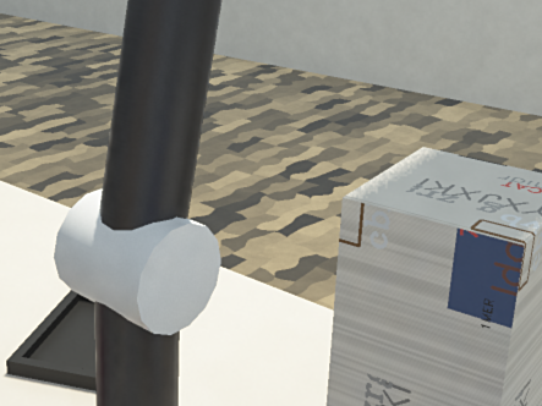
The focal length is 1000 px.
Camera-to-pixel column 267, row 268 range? 229.3 cm.
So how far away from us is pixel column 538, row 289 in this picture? 36.0 cm.
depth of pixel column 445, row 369 35.9 cm.
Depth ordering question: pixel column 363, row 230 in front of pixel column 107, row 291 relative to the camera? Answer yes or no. Yes.
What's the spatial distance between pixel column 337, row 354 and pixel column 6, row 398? 31.3 cm.
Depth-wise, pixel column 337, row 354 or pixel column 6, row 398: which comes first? Pixel column 337, row 354.
